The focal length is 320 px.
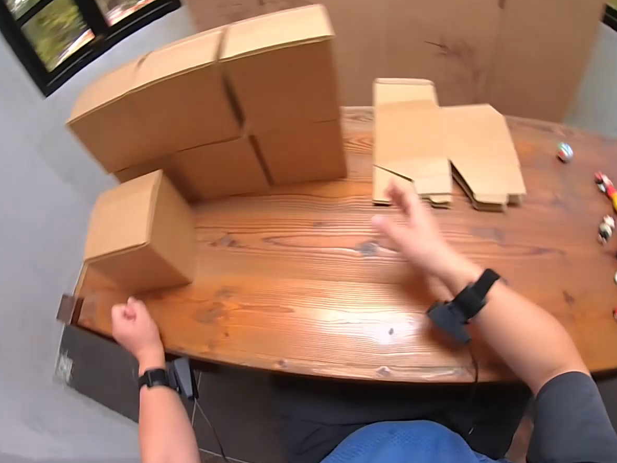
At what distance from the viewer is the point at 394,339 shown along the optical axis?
450 millimetres

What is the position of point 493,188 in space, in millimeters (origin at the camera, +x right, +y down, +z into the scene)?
(335, -82, 512)

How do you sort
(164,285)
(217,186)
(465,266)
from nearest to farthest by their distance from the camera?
(465,266), (164,285), (217,186)

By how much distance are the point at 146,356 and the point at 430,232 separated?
471 millimetres

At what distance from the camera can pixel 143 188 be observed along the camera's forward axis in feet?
1.601

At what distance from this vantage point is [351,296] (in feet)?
1.644

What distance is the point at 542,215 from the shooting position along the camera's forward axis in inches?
19.43

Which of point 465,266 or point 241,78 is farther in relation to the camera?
point 241,78

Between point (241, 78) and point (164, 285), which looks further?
point (164, 285)

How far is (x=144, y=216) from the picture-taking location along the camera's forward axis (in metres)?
0.462

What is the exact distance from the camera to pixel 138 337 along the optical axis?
0.460 meters

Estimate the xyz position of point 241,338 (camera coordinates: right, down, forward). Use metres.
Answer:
(-0.111, 0.173, 0.496)

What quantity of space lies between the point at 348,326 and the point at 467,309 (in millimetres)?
183

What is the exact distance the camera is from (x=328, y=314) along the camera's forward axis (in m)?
0.489

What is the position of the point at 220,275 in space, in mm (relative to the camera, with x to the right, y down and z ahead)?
(-159, 78, 561)

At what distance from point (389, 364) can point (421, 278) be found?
15.0cm

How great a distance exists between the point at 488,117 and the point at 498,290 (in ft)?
1.459

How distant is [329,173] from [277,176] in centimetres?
10.1

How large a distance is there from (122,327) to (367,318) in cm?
40.7

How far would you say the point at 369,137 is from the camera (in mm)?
668

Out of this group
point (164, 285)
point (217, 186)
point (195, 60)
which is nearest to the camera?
point (195, 60)

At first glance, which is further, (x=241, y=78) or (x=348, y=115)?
(x=348, y=115)

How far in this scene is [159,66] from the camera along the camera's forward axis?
420mm
